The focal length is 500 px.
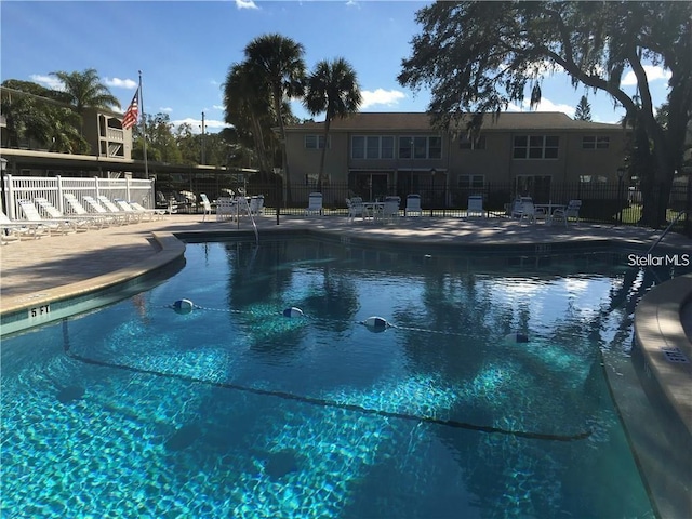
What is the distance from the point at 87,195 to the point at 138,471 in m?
16.0

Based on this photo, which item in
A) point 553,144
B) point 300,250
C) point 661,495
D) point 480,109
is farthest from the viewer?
point 553,144

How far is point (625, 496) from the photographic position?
294 cm

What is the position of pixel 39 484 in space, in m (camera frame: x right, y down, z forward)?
(-1.85, 1.36, 3.03)

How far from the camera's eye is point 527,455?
11.1 feet

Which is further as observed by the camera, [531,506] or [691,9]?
[691,9]

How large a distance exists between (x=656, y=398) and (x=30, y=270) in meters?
8.45

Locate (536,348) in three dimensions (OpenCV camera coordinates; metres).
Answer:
(2.09, 0.98, 5.50)

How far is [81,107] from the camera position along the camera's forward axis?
46.1m

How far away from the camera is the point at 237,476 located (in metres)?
3.14

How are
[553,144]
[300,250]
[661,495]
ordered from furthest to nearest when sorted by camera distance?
[553,144], [300,250], [661,495]

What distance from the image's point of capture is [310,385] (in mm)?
4477

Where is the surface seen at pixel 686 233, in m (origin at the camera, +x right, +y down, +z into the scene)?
(9.91, -0.77, 14.61)

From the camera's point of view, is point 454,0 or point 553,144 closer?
point 454,0

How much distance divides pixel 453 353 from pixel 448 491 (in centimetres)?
244

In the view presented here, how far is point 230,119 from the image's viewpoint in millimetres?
35812

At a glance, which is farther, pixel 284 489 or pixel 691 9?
pixel 691 9

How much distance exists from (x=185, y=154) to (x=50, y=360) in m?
70.5

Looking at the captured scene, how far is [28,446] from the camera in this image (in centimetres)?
345

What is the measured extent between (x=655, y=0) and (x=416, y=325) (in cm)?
1528

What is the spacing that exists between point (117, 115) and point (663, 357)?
54.2 metres

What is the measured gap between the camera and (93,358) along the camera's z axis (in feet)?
16.6

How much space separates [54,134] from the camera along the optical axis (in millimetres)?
39156
